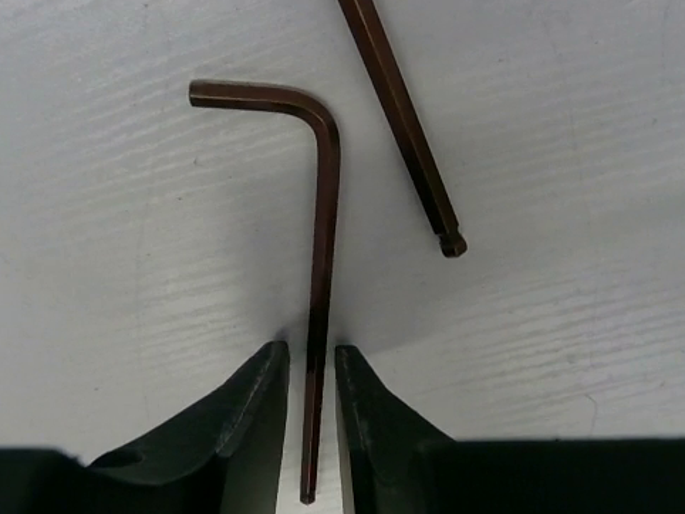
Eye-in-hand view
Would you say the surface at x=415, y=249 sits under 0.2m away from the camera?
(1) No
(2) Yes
(2) Yes
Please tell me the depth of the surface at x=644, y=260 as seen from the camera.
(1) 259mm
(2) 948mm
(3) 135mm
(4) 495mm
(3) 135mm
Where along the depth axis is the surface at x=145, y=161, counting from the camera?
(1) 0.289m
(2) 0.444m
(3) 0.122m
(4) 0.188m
(3) 0.122m
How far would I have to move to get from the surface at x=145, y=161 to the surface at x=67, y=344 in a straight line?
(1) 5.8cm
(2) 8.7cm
(1) 5.8cm
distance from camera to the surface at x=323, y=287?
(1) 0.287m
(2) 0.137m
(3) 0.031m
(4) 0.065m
(2) 0.137m
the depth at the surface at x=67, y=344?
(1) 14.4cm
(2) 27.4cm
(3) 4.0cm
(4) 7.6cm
(1) 14.4cm
